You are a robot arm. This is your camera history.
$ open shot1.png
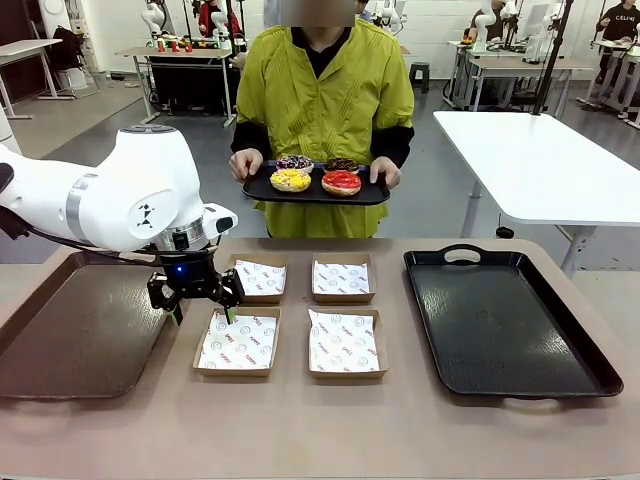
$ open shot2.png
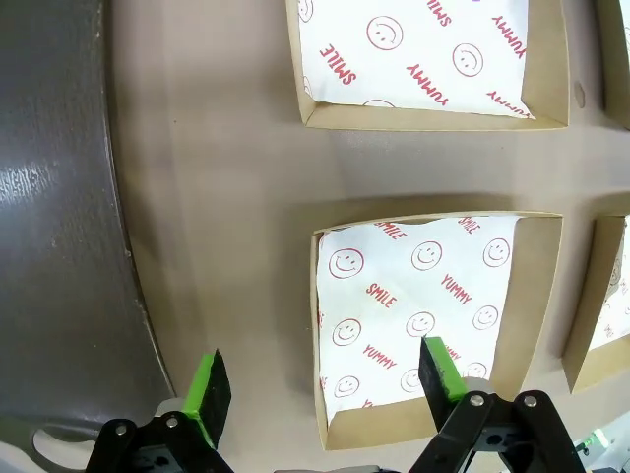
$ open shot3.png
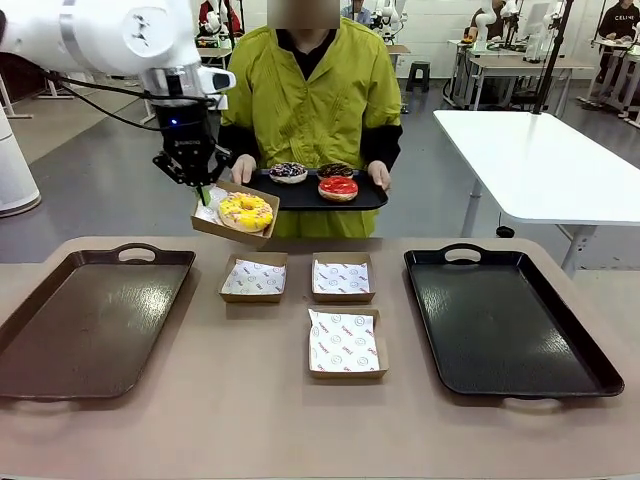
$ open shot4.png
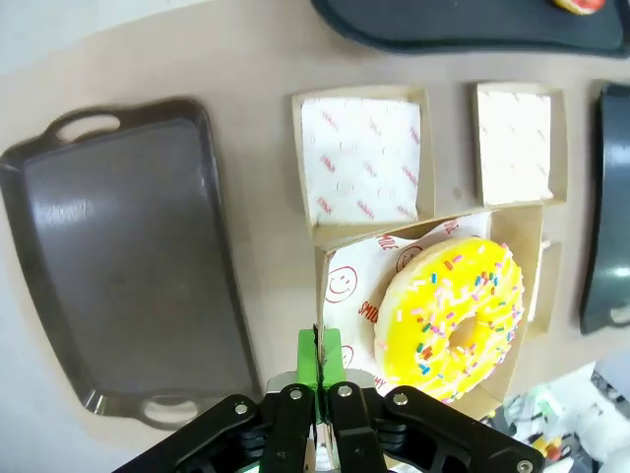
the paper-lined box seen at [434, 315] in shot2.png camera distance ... 20.2 cm.
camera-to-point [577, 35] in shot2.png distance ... 14.8 cm.
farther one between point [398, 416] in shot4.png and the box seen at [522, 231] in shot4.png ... The box seen at [522, 231] in shot4.png.
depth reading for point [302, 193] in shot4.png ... 34.8 cm.
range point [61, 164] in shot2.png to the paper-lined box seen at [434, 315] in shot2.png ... 22.8 cm.
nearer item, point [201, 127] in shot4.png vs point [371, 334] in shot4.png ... Point [371, 334] in shot4.png.
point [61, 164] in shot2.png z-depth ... 15.3 cm.
